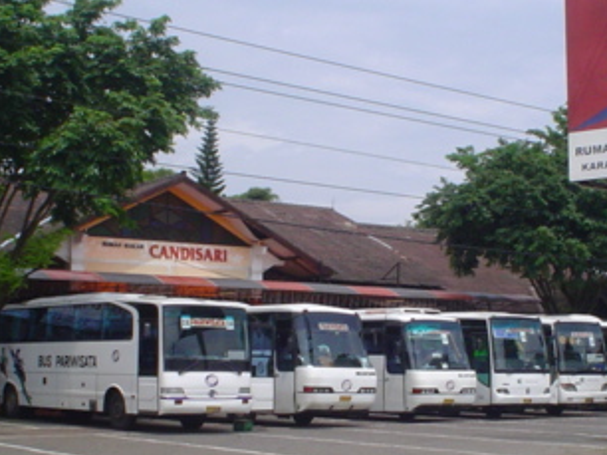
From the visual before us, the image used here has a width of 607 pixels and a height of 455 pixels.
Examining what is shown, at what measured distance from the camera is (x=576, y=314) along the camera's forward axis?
36.9 metres

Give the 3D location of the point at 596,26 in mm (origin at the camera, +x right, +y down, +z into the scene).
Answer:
(5763, -3947, 22212)

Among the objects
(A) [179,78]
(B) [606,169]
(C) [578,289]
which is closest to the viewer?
(B) [606,169]

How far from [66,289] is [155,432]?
9.51 metres

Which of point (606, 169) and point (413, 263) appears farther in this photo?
point (413, 263)

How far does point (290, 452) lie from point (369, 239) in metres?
26.1

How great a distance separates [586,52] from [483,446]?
8.02m

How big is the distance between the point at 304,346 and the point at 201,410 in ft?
12.8

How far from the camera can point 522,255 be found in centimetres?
3610

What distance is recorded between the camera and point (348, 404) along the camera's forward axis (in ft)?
87.2

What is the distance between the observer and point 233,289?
33.4 m

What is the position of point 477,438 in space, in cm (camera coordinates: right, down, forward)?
(370, 449, 2390)

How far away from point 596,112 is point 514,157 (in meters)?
15.1

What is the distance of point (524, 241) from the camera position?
3592cm

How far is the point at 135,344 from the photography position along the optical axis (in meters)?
24.2

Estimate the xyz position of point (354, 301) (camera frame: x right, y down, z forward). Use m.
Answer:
(1.68, 2.43, 37.43)

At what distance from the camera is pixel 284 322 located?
2729 cm

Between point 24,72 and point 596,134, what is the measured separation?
12.2m

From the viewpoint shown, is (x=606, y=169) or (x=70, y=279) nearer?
(x=606, y=169)

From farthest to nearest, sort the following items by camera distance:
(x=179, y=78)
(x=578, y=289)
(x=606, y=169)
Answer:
(x=578, y=289) → (x=179, y=78) → (x=606, y=169)

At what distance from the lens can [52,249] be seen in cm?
2842

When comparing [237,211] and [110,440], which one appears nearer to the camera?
[110,440]

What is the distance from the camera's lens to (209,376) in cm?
2383
